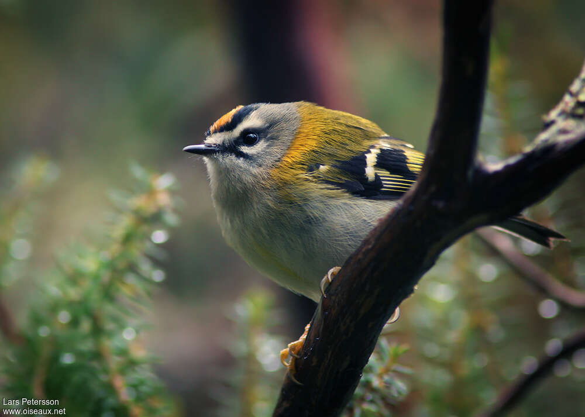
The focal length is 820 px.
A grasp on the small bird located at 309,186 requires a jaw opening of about 40 mm.
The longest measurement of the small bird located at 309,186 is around 83 mm.
